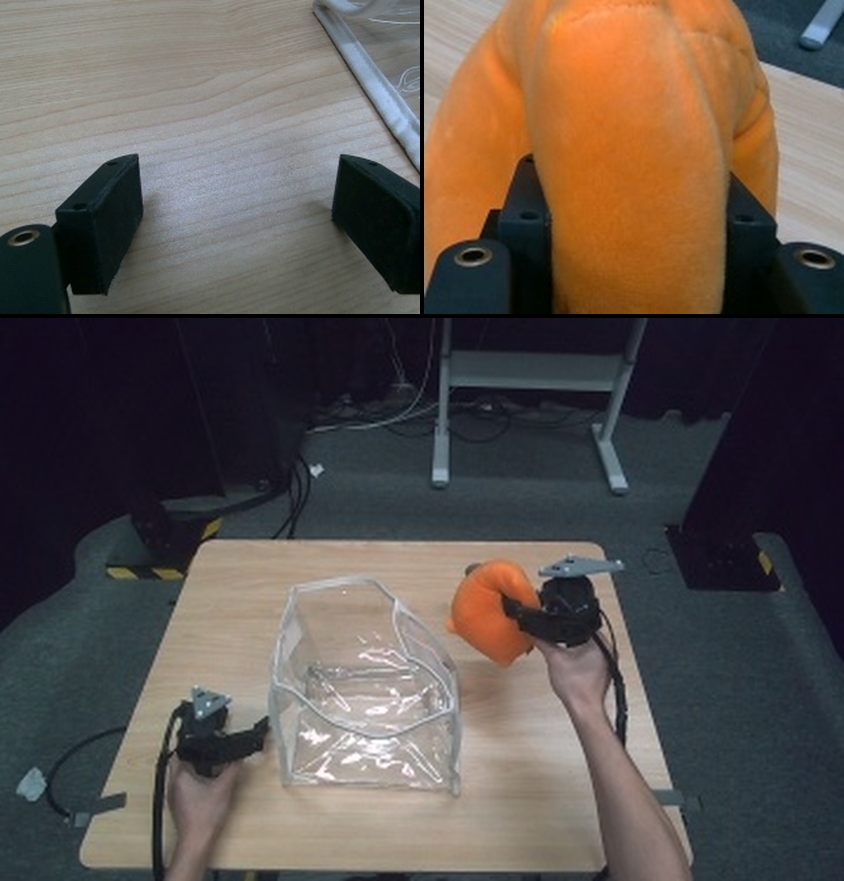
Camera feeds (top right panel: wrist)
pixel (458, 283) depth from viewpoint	2.4 inches
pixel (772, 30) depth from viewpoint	59.8 inches
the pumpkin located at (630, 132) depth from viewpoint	2.7 inches
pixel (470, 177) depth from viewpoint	4.8 inches
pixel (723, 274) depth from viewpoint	3.0 inches
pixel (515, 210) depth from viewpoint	3.1 inches
